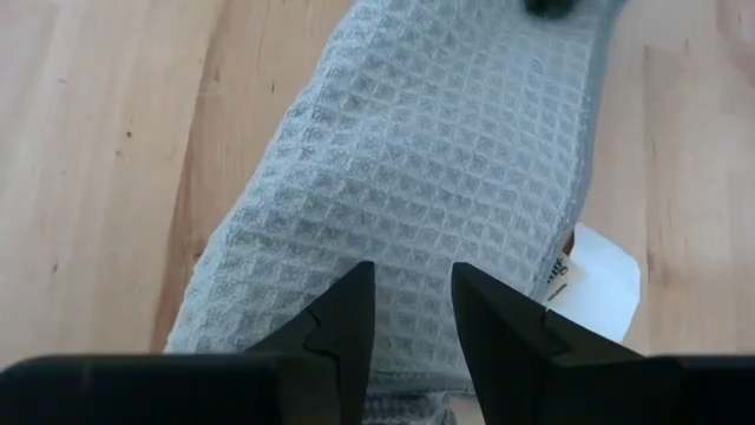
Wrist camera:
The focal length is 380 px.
How far do the arm's fingertips sit from the grey cloth @ (x=422, y=175)? Measure in mm.
34 mm.

